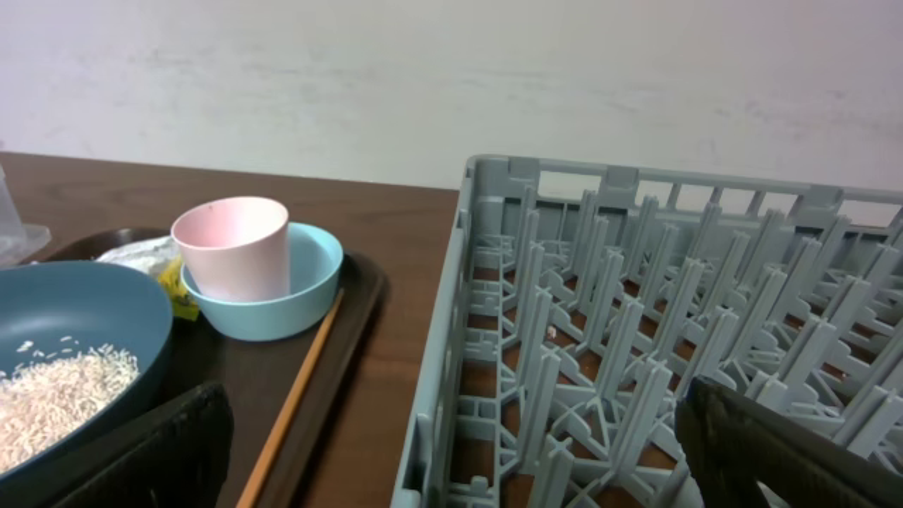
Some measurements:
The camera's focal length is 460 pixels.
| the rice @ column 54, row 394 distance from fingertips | 32cm. |
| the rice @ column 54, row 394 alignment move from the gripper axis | Left: 25cm and down: 13cm. |
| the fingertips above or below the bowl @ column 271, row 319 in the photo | Below. |
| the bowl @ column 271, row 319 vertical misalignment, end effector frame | Down: 11cm. |
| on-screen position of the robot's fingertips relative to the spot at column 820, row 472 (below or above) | Above. |
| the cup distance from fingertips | 31cm. |
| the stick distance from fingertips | 23cm. |
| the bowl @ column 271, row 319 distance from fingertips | 26cm. |
